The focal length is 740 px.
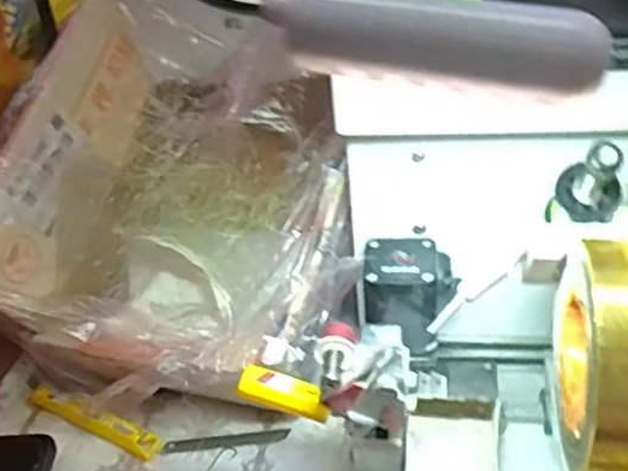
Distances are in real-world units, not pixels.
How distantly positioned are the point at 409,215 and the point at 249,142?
0.14 meters

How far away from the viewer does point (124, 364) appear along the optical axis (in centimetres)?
45.4

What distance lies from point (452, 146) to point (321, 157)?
10.1 cm

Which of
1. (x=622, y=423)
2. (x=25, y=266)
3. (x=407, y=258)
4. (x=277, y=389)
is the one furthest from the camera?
(x=25, y=266)

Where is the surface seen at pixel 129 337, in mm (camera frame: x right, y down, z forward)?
(-112, 62, 451)

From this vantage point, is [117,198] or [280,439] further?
[117,198]

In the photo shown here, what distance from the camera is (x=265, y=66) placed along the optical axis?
19.88 inches

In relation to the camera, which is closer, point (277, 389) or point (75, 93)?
point (277, 389)

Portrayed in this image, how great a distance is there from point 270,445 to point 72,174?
0.730 feet

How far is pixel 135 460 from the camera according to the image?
467 millimetres

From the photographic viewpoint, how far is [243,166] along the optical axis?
1.762 feet

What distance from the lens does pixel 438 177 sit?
430 mm

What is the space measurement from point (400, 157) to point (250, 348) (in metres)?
0.14

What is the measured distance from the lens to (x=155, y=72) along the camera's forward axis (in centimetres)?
55.6

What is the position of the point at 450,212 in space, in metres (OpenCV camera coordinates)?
(0.081, -0.014, 0.442)

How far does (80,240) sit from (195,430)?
0.15 metres

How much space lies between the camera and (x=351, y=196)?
1.464 feet

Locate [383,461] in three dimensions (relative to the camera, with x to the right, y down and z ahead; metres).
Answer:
(0.037, 0.120, 0.392)

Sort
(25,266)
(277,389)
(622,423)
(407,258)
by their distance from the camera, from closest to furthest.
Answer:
(622,423) → (277,389) → (407,258) → (25,266)

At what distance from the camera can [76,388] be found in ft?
1.66

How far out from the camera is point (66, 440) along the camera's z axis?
48.5cm

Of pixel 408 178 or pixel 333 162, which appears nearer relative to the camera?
pixel 408 178
